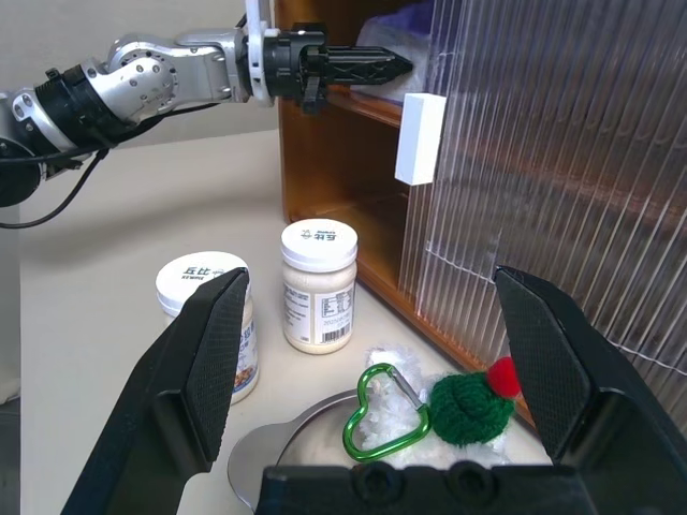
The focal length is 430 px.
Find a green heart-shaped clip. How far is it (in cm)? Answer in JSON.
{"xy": [419, 433], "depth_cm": 18.8}
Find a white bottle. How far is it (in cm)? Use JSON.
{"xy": [318, 247], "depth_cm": 29.6}
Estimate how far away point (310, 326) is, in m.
0.317
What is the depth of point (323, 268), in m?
0.292
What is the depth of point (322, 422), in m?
0.261
